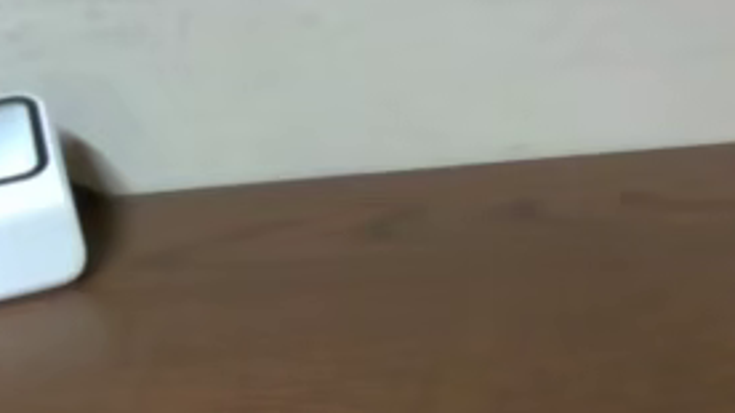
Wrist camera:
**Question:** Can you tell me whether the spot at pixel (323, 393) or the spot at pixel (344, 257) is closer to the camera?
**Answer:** spot at pixel (323, 393)

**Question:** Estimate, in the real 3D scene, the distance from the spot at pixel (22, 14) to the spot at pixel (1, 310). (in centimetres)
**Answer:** 19.8

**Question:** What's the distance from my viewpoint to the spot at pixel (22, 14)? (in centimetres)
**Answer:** 56.4

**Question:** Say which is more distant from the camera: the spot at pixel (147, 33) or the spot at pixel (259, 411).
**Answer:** spot at pixel (147, 33)

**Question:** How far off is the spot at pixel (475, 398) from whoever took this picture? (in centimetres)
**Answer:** 37.3

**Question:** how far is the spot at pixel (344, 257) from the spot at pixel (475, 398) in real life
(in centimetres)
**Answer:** 15.1

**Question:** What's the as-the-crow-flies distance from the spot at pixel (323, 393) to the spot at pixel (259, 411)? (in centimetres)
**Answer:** 3.0

